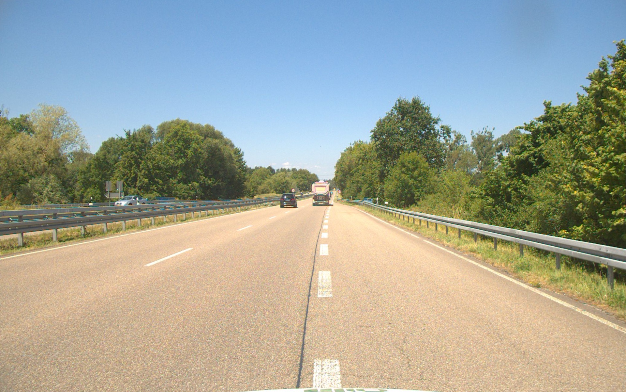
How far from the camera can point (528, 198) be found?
17.1 meters

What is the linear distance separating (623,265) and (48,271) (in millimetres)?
10329

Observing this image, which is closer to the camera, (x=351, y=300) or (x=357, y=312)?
(x=357, y=312)

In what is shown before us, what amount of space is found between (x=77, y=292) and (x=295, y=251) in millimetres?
7150

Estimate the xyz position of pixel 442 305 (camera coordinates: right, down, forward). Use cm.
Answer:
(179, 154, 757)

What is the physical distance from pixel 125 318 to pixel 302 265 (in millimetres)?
5522

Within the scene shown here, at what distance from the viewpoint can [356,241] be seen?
18.1 meters

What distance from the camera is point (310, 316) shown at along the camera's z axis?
674cm

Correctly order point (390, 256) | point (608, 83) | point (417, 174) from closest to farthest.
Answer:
point (608, 83), point (390, 256), point (417, 174)

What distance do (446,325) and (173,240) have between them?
13.1 m

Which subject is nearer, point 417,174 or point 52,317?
point 52,317

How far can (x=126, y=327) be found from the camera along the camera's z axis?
608 centimetres

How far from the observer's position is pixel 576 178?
1194cm

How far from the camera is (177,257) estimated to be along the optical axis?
12879mm

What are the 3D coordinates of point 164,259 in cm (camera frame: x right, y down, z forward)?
(-364, 150, 1249)

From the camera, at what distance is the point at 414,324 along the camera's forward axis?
21.1 feet

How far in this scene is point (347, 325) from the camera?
20.8ft

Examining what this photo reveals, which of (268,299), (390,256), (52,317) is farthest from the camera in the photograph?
(390,256)

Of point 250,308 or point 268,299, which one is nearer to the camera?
point 250,308

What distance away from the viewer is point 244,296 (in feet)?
26.5

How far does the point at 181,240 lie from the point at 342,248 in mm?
5688

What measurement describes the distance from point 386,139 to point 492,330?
170ft

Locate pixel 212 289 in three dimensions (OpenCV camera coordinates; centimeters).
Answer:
(-170, 149, 850)
